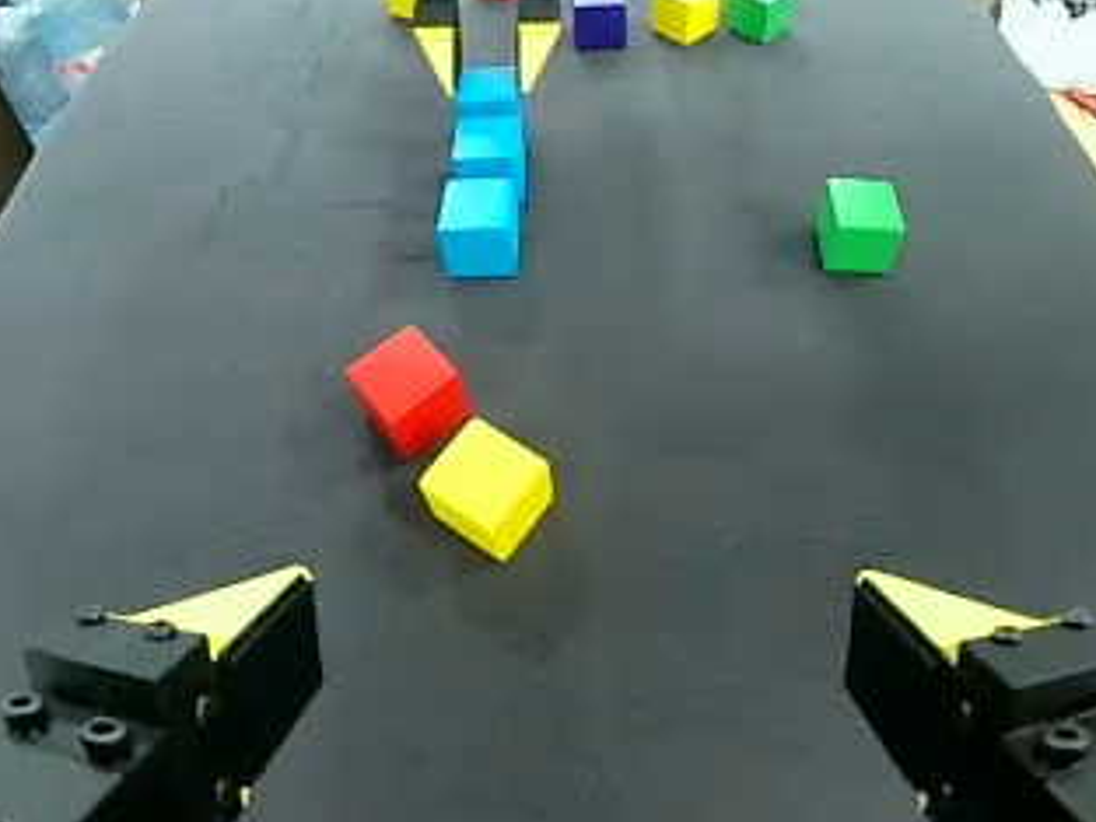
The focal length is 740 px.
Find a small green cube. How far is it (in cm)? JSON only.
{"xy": [761, 8], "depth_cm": 40.9}
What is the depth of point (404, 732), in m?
0.21
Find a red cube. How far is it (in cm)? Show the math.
Pixel: (411, 386)
Edges: (372, 418), (453, 364)
Size in the image = √((453 - 372)² + (418 - 364)²) = 97 px
True size ≈ 3.5 cm
Distance from the camera = focal length × true size / size in the image = 740 × 3.5 / 97 = 26.7 cm
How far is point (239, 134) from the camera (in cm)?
39.3
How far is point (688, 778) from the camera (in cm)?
19.5
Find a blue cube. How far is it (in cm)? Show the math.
Pixel: (481, 218)
Edges: (479, 176), (479, 278)
Size in the image = 278 - 176 = 102 px
True size ≈ 4.4 cm
Distance from the camera = focal length × true size / size in the image = 740 × 4.4 / 102 = 31.9 cm
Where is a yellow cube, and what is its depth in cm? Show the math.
Pixel: (488, 487)
Edges: (459, 529), (517, 442)
Size in the image = √((517 - 459)² + (529 - 442)²) = 105 px
True size ≈ 3.4 cm
Distance from the camera = focal length × true size / size in the image = 740 × 3.4 / 105 = 24.0 cm
